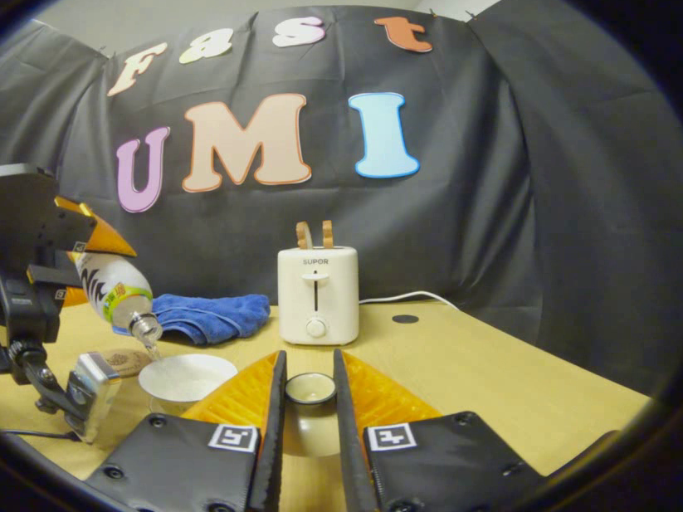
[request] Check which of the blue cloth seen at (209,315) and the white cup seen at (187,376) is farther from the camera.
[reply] Looks like the blue cloth.
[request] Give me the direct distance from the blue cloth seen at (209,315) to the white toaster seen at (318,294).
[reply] Looks like 0.205 m.
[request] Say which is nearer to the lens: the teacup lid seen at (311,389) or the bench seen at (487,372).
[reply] That's the teacup lid.
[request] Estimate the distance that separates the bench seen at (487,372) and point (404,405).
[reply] Around 0.301 m.
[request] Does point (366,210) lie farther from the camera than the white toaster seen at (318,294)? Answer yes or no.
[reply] yes
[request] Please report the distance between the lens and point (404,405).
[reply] 0.089 m.
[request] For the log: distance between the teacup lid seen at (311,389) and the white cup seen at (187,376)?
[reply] ~0.172 m
